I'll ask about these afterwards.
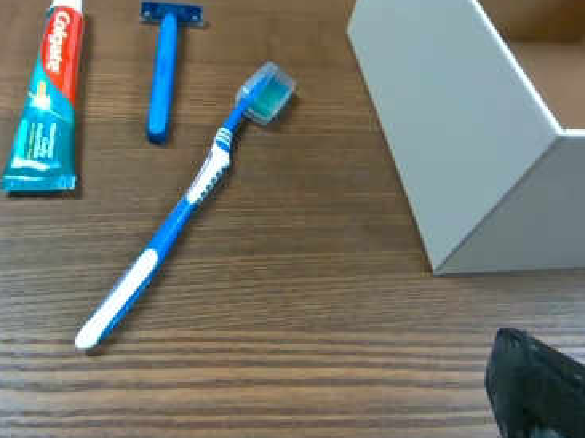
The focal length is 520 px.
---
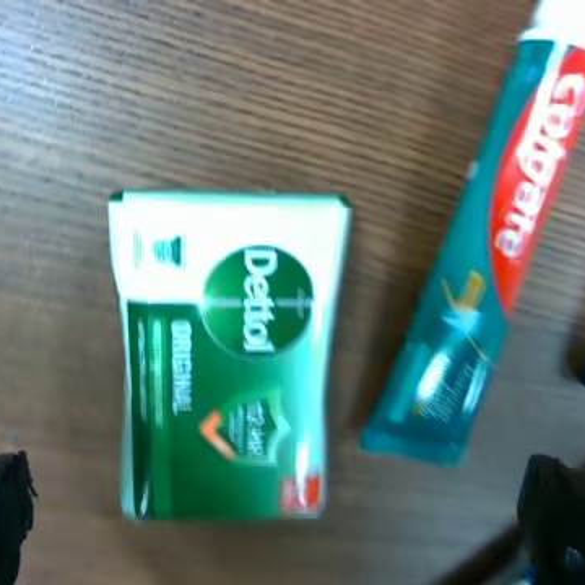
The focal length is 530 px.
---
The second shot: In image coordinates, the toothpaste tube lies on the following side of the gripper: right.
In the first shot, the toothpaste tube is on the left.
